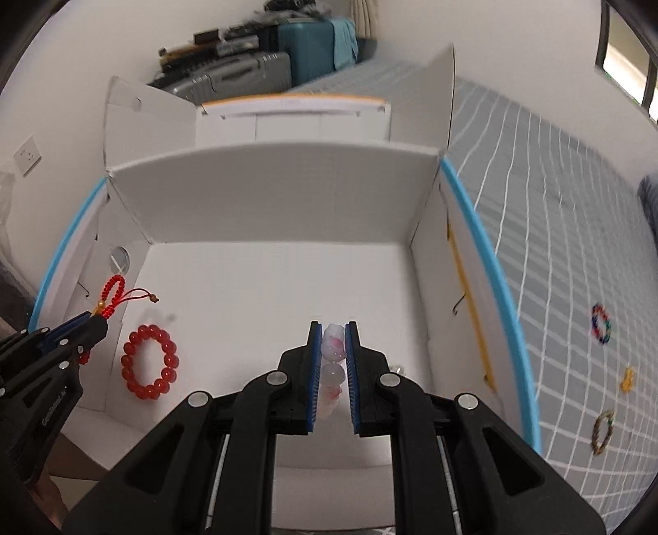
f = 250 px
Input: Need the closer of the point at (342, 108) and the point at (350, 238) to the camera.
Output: The point at (350, 238).
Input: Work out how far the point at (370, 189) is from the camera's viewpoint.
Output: 219 millimetres.
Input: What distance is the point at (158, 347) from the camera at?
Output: 198 millimetres.
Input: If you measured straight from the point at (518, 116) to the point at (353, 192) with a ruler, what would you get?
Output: 926 millimetres.
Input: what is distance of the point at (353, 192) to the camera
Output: 223 millimetres.
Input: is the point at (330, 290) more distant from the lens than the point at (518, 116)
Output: Nope.
